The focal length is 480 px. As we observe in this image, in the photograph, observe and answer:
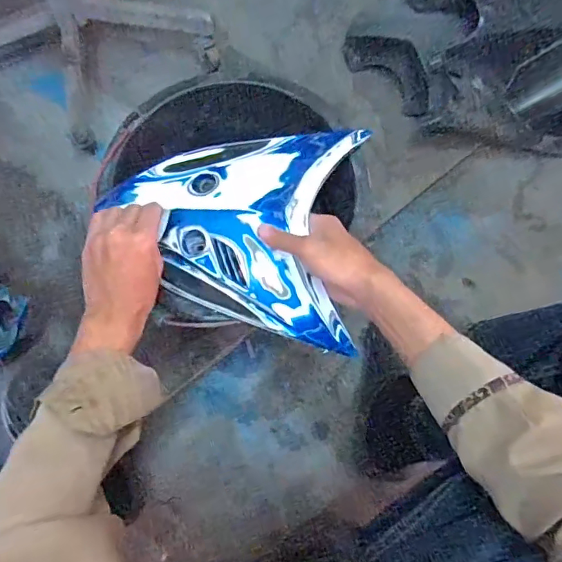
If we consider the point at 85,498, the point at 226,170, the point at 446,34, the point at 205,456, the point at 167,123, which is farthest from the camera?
the point at 446,34

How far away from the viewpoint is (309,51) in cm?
95.2

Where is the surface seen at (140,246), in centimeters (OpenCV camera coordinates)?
(-13.6, -3.4, 45.7)

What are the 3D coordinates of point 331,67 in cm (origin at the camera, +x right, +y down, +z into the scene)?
(9.6, -41.3, 94.4)

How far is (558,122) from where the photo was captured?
2.922ft

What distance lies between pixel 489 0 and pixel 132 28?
2.059 ft

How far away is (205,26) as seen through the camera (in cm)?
86.6

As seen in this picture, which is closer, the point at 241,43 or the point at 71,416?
the point at 71,416

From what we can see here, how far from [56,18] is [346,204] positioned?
0.64 metres

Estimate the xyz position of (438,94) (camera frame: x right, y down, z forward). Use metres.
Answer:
(0.271, -0.325, 0.865)

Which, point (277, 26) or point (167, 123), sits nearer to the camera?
point (167, 123)

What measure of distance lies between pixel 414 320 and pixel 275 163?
0.25m

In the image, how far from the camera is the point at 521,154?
2.938 ft

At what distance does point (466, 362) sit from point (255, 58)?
75.2cm

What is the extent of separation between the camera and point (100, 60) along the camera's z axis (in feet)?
2.92

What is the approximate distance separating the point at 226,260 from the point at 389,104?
53.8 cm

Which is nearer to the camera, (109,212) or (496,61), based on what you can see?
(109,212)

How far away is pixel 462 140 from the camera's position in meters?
0.88

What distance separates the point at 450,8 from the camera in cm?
87.4

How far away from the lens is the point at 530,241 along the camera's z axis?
86.7 cm

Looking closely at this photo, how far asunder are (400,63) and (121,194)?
1.894 ft

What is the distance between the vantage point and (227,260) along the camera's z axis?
1.748ft

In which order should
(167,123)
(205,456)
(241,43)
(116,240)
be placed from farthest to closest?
1. (241,43)
2. (205,456)
3. (167,123)
4. (116,240)
